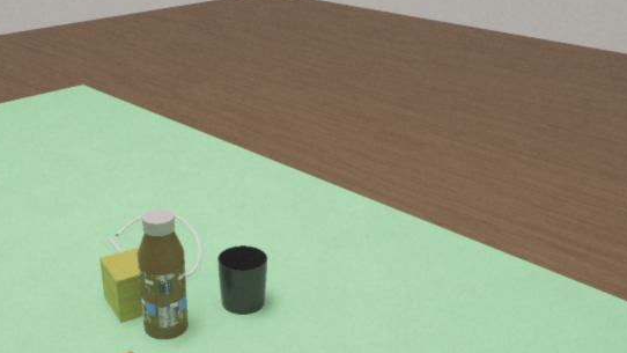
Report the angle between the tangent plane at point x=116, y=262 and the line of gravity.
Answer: 90 deg.
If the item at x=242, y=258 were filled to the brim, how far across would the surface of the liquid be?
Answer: 5 centimetres.
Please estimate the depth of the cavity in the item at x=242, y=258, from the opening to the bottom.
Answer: 5 centimetres.
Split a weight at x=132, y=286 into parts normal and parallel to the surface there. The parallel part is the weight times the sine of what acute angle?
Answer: 90 deg.
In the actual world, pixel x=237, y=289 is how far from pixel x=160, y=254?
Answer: 10 centimetres.
